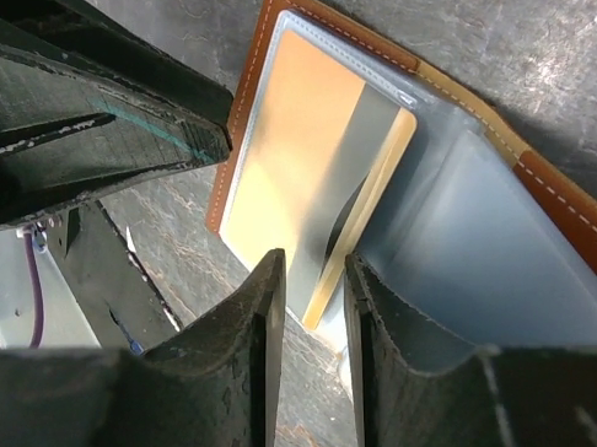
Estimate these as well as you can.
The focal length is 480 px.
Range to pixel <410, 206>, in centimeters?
about 12.8 cm
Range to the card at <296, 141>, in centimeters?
about 15.0 cm
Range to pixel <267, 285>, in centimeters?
about 11.4 cm
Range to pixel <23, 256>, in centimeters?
about 51.3 cm
